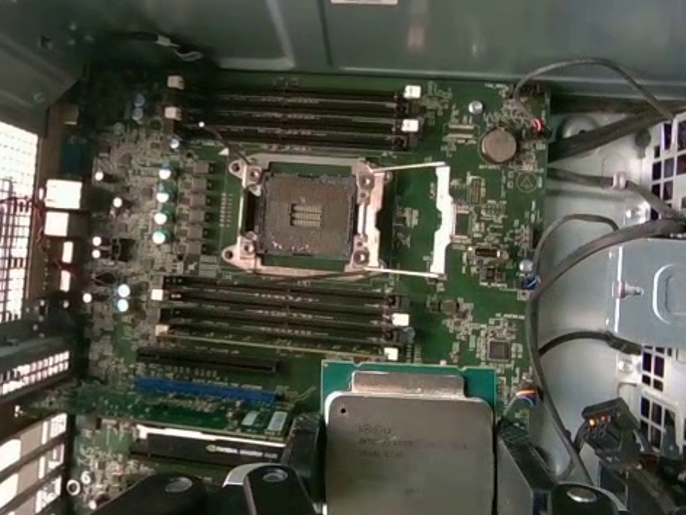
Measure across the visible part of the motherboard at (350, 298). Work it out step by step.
Actual span ≈ 28.5 cm
Opposite edges: (61, 288), (523, 305)
Span in the image = √((523 - 61)² + (305 - 288)²) = 462 px
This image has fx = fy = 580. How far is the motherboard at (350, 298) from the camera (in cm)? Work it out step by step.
Distance = focal length × actual span / span in the image = 580 × 28.5 / 462 = 35.8 cm
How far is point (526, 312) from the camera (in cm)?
33.4
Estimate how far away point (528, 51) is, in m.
0.303
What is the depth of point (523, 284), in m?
0.336
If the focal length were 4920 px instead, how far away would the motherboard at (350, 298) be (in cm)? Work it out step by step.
Distance = focal length × actual span / span in the image = 4920 × 28.5 / 462 = 303.5 cm
